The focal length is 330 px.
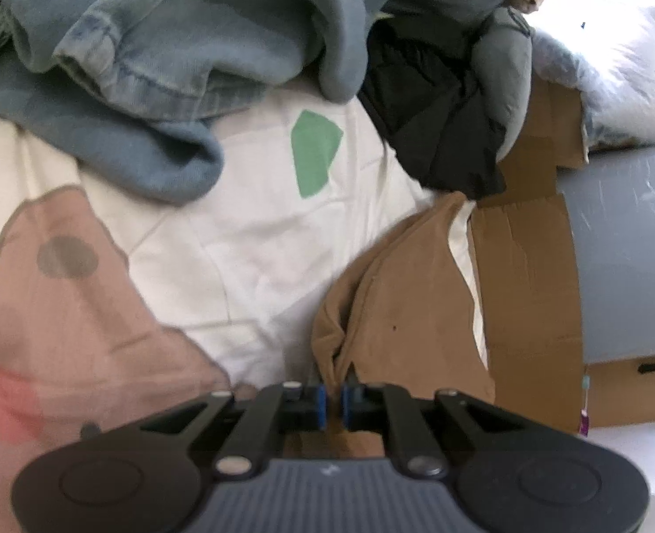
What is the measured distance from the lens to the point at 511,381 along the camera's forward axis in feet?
1.80

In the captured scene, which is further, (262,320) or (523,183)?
(523,183)

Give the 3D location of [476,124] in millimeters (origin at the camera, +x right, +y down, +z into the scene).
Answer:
(168, -166, 319)

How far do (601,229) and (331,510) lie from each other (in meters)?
0.66

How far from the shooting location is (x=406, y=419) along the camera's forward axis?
77 mm

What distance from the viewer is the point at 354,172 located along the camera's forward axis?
24.2cm

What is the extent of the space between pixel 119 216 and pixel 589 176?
0.69m

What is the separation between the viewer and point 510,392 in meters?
0.55

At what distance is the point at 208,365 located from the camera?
0.15m

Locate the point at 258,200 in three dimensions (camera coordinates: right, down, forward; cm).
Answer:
(-3.8, -3.7, 17.8)

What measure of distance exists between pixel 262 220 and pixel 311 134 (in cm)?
7.4

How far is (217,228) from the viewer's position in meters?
0.16

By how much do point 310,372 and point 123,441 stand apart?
15.1 cm

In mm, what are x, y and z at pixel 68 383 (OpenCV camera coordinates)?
(-105, 44, 93)

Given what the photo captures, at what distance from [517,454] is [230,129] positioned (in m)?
0.19

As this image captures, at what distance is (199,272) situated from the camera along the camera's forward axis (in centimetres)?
15.2

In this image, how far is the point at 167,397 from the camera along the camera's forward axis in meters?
0.13

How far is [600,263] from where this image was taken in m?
0.45

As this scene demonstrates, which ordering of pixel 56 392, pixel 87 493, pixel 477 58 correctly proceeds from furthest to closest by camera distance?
pixel 477 58
pixel 56 392
pixel 87 493

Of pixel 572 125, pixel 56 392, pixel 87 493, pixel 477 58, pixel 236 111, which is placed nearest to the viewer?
pixel 87 493

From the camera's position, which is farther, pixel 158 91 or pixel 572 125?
pixel 572 125

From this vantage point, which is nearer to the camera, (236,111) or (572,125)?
(236,111)

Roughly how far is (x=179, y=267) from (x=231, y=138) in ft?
0.25
